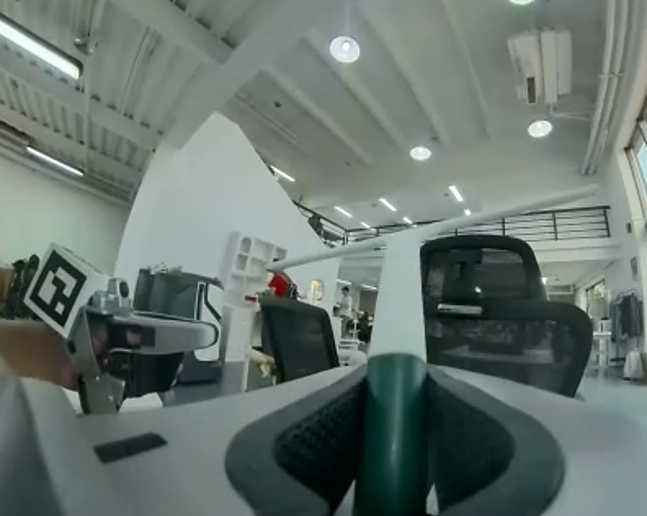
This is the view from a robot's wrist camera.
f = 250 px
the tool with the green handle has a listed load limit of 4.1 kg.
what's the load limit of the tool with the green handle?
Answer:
its listed load limit is 4.1 kg.
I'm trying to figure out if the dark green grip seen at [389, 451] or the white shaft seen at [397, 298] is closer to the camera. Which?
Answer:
dark green grip
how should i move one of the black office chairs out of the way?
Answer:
hold it by the backrest and push it slowly, making sure nothing is in its path.
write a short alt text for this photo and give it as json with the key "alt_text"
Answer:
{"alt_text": "a gripper holding a tool with a green handle and a long white bar in a bright, high-ceilinged room with black office chairs"}
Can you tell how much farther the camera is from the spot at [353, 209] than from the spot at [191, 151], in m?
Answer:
3.93
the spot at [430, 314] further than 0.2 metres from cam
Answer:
yes
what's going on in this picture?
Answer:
a gripper is holding a t-shaped tool with a green handle above a white surface, with another gripper to the left and black office chairs in a big bright room behind.
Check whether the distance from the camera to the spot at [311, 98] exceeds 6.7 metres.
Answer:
no
